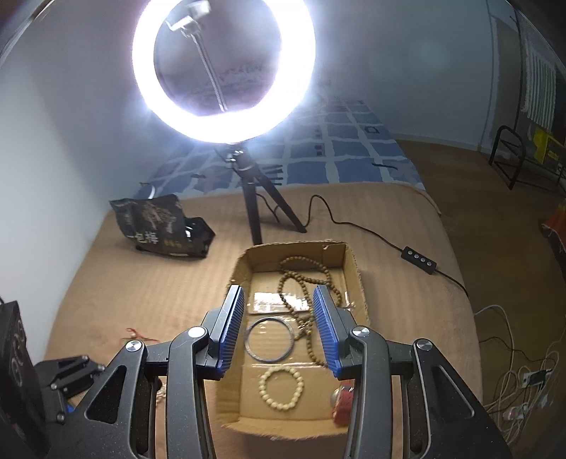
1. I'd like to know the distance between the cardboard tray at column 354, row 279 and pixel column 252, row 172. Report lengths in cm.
Around 21.2 cm, point to point.
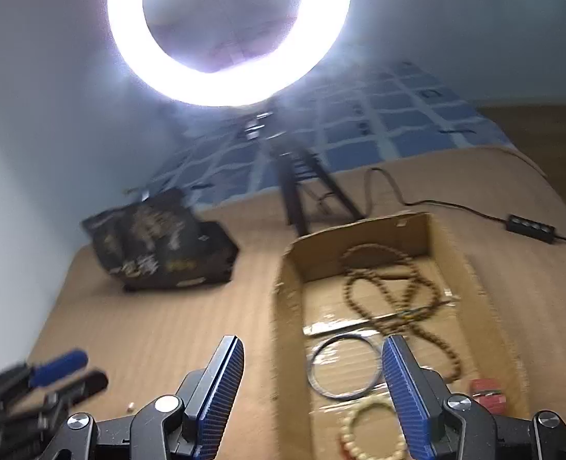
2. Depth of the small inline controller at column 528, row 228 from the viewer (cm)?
30.0 cm.
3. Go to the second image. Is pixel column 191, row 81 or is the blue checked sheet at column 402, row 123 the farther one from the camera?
Probably the blue checked sheet at column 402, row 123.
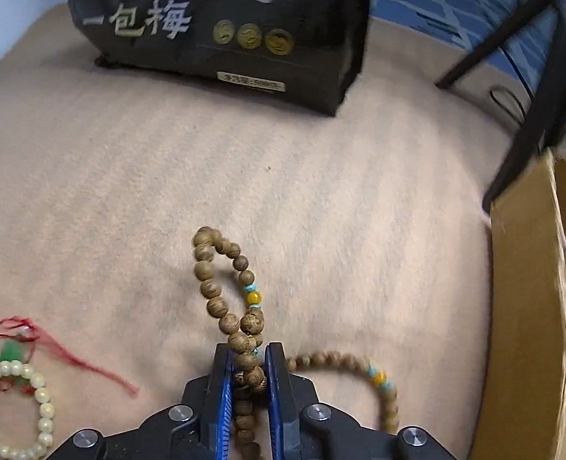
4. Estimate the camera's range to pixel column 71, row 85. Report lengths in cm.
Its depth is about 20.7 cm.
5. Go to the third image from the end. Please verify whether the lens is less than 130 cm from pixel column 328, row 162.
yes
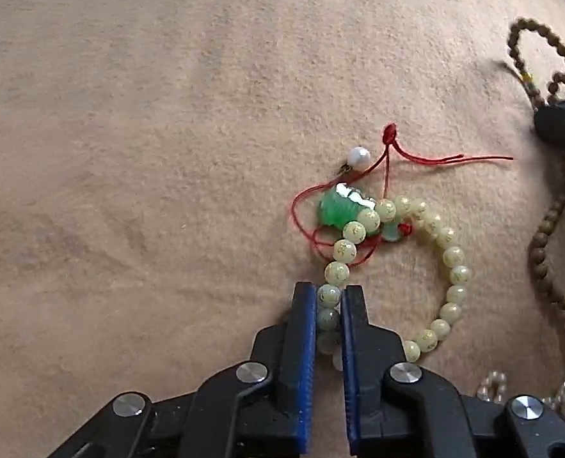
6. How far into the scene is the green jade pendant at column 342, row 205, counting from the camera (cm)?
The green jade pendant at column 342, row 205 sits about 13.6 cm away.
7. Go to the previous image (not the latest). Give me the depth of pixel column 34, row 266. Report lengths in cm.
Roughly 12.7 cm.
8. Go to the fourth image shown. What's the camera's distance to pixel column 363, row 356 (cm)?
Maybe 8.7 cm.
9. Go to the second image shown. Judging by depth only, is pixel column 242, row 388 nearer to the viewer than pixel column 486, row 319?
no
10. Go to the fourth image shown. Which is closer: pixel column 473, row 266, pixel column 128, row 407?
The closer one is pixel column 128, row 407.
